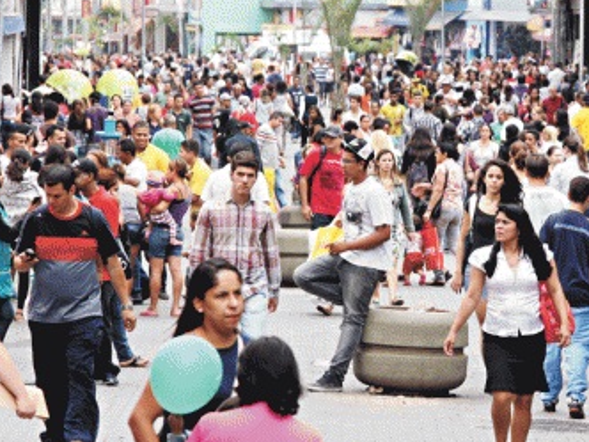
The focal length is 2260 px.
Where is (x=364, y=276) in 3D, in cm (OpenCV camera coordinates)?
(48, 38, 1547)

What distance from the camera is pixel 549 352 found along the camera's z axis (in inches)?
597

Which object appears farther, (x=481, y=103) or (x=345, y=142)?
(x=481, y=103)

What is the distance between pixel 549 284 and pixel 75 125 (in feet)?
72.4

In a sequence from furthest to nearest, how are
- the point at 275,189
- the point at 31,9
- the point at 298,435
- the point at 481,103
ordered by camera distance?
the point at 31,9, the point at 481,103, the point at 275,189, the point at 298,435

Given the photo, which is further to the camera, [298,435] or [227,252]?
[227,252]

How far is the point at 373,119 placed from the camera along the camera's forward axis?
30.6 metres

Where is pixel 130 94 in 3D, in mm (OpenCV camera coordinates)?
(-3013, -2315, 41637)

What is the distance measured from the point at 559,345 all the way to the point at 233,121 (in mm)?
15888

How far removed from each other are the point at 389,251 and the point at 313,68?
54.6 meters

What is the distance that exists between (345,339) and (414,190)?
7.67m

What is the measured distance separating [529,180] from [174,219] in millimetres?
4319

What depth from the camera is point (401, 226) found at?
21.3 metres

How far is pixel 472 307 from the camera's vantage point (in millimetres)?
12577

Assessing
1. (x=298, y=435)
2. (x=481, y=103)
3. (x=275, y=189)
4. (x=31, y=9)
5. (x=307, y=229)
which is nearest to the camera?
(x=298, y=435)

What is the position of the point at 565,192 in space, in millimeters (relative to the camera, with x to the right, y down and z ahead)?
(2579, -269, 21477)

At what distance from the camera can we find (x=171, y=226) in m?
19.4

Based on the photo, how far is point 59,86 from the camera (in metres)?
38.5

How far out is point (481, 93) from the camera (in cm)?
5255

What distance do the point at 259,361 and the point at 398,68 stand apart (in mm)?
57367

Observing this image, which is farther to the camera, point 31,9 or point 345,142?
point 31,9

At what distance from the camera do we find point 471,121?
3401cm

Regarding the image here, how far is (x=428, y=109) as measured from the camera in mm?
33163
